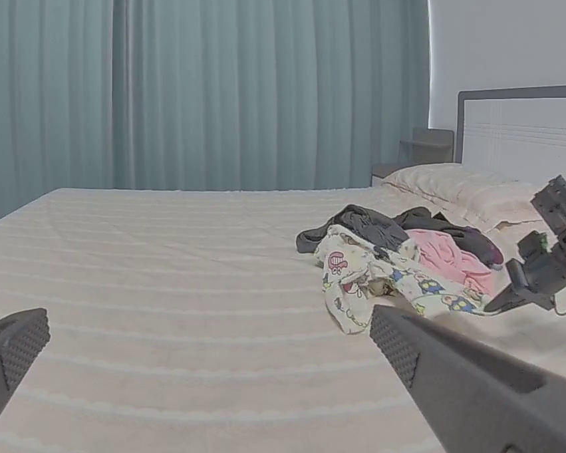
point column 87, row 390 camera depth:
387 mm
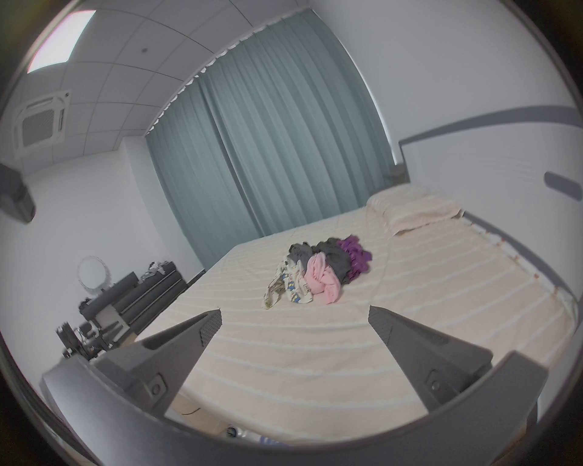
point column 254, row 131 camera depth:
1583 mm
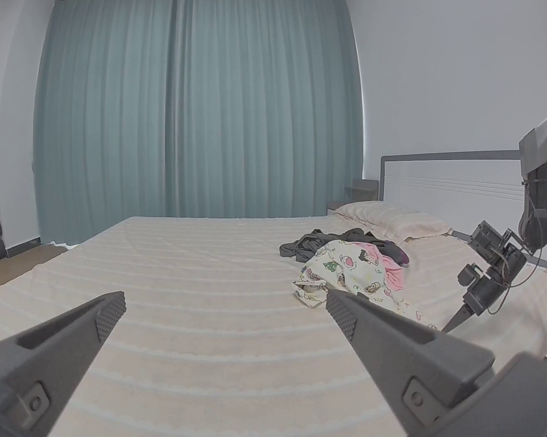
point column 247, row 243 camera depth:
1005 mm
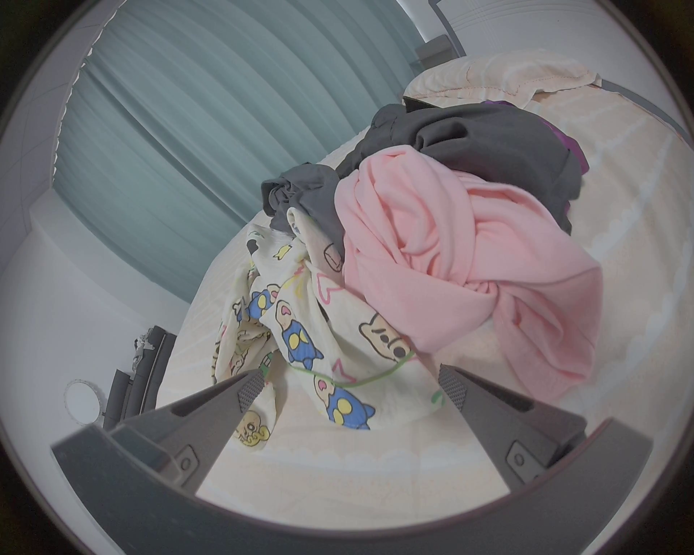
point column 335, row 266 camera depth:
153 mm
